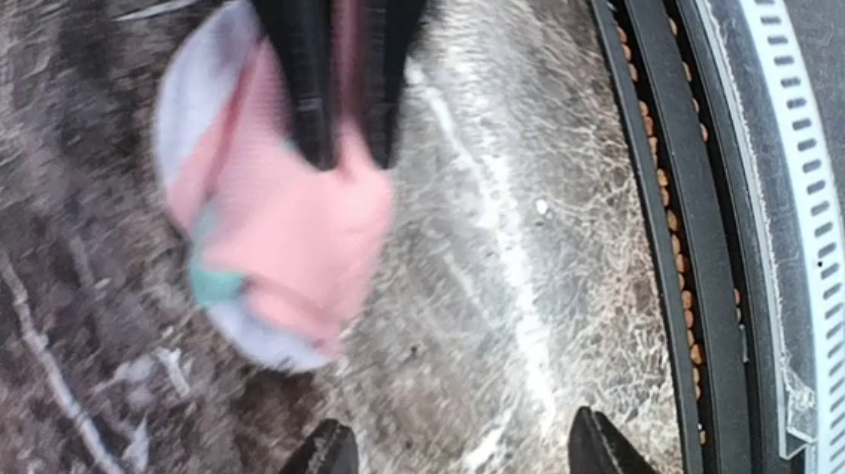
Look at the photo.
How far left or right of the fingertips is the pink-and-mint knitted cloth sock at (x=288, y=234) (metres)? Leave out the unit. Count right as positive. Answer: -0.041
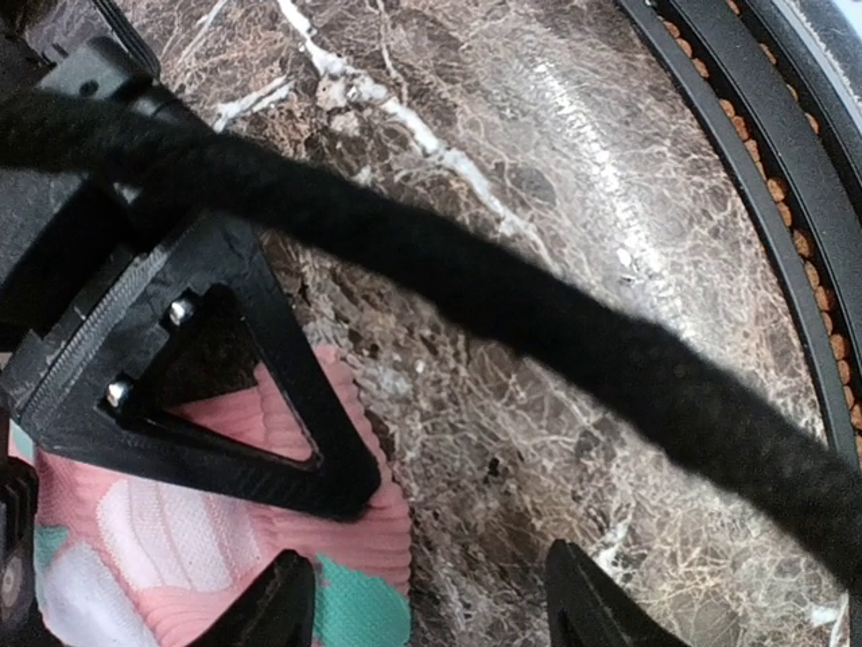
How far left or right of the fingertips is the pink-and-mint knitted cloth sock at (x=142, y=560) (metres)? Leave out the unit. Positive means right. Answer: -0.085
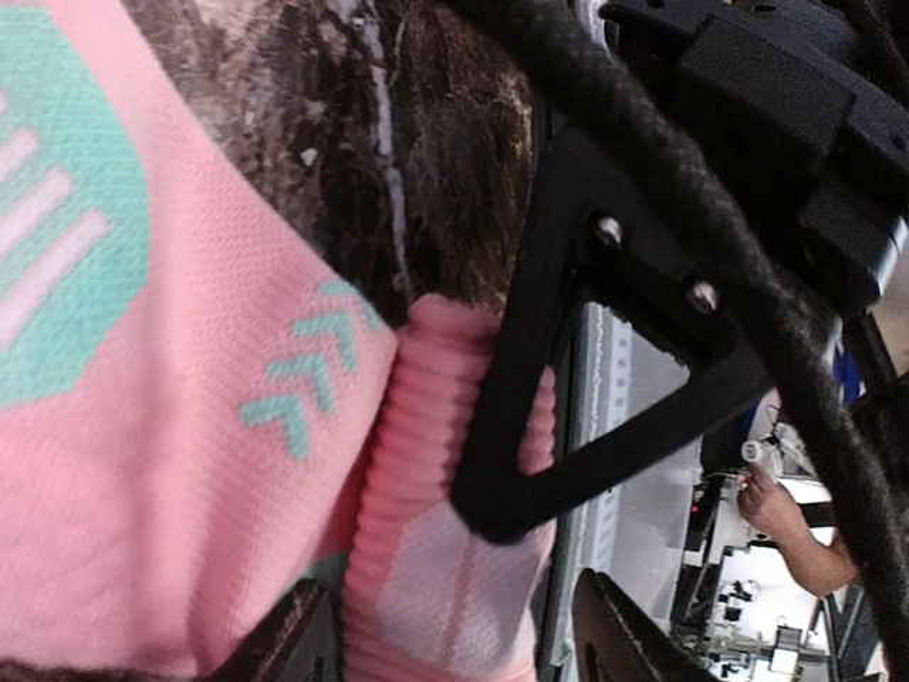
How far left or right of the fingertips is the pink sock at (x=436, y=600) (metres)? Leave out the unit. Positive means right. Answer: -0.004
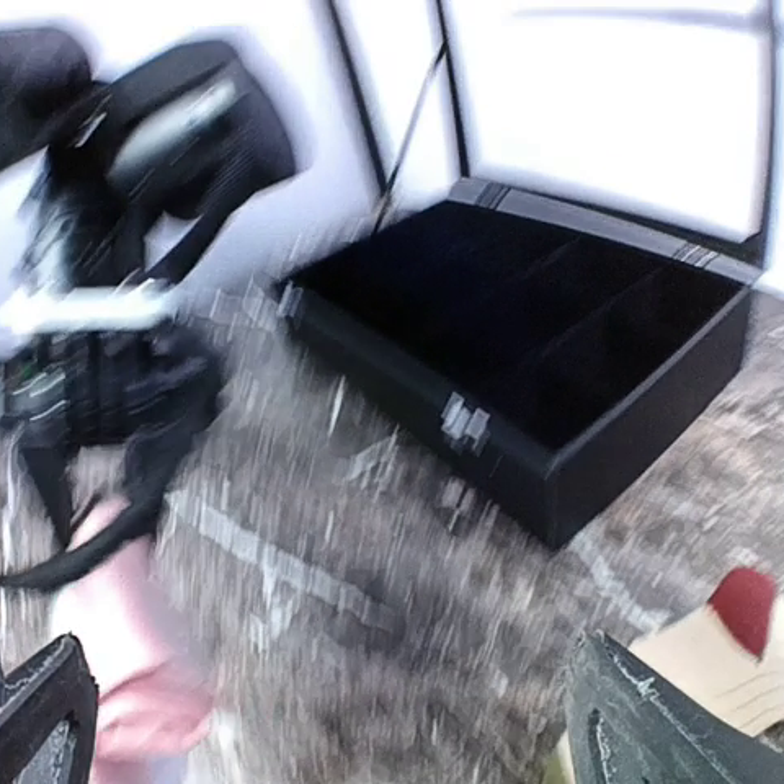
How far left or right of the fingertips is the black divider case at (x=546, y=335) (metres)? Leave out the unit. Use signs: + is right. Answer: +0.150
